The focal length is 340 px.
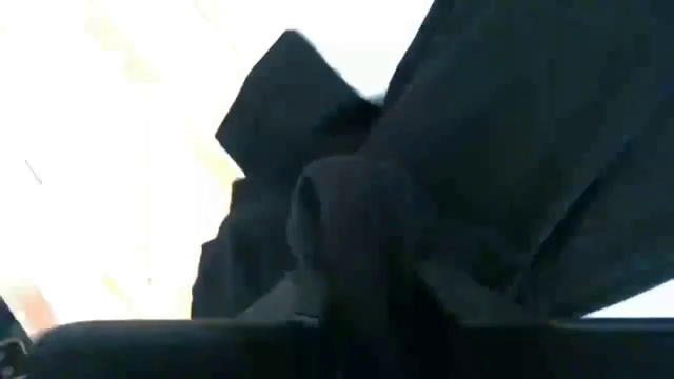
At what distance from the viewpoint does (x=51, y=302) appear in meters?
0.35

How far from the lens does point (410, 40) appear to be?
24.4 cm

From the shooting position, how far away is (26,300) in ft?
1.20

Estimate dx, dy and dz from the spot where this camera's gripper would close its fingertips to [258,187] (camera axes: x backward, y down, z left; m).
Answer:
(-0.174, -0.019, 0.073)

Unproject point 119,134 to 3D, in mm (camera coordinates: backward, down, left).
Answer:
(-324, -53, 206)

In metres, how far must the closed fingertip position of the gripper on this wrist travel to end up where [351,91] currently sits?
0.18

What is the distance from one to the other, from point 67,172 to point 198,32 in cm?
20.0

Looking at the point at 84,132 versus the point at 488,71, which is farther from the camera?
the point at 84,132

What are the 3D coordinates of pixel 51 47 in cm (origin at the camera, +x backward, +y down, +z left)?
(-34.2, -14.4, 28.7)

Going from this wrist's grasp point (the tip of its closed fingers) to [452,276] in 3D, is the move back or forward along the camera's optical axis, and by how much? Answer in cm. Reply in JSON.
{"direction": "back", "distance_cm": 3.5}

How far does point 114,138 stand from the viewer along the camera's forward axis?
1.069 ft

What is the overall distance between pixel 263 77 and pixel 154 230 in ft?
0.57

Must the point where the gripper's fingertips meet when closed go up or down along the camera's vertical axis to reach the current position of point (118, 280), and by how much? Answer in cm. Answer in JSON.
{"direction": "down", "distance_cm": 7.1}

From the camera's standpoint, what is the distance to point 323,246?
3.55 inches

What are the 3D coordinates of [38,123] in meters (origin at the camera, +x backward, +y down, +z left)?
(-0.351, -0.068, 0.308)

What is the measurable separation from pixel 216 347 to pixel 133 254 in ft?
1.12

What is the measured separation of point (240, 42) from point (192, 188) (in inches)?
5.24

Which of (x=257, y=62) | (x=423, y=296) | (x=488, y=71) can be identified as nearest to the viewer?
(x=423, y=296)

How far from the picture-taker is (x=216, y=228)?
0.969 ft

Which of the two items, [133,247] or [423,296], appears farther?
[133,247]

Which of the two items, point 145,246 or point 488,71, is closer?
point 488,71

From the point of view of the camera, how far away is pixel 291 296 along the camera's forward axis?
0.211ft

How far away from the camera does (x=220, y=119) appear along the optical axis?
29.1 centimetres

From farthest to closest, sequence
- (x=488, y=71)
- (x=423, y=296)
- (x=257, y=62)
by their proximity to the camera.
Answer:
(x=257, y=62) → (x=488, y=71) → (x=423, y=296)

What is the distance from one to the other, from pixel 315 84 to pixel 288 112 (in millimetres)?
31

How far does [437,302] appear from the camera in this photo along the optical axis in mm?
67

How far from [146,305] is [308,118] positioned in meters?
0.24
